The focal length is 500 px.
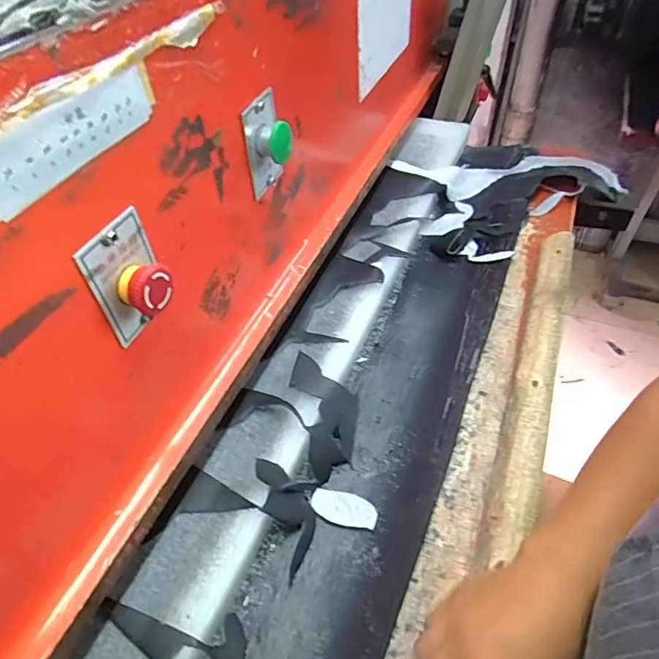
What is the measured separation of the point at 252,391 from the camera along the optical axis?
0.56 metres

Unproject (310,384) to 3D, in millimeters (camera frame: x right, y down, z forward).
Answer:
(-22, 63, 569)

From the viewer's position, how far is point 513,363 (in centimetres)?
58.9

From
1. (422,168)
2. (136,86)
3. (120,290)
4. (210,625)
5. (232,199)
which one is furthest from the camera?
(422,168)

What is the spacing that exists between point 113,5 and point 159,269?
164 millimetres

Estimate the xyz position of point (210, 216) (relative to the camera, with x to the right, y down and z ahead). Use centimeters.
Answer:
(-10.5, -9.9, 43.8)

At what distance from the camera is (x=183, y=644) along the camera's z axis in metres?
0.40

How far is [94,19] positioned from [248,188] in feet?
0.72

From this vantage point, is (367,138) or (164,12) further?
(367,138)

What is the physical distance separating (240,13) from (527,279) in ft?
1.61

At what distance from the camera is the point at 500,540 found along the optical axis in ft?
1.40

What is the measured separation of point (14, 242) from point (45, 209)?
26mm

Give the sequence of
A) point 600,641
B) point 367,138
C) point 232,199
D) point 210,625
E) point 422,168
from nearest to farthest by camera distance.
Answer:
point 600,641 < point 210,625 < point 232,199 < point 422,168 < point 367,138

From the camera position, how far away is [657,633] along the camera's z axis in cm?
23.2

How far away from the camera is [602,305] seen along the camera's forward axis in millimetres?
1920

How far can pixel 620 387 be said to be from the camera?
67.48 inches

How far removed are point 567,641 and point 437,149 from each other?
2.646 ft

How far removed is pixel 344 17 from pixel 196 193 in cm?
39.8

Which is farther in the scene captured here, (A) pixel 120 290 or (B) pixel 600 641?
(A) pixel 120 290

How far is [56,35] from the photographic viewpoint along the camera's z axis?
0.27 metres

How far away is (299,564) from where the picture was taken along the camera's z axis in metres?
0.47

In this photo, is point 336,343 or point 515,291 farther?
point 515,291

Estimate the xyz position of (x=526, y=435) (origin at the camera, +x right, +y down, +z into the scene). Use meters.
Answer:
(0.196, 0.105, 0.496)
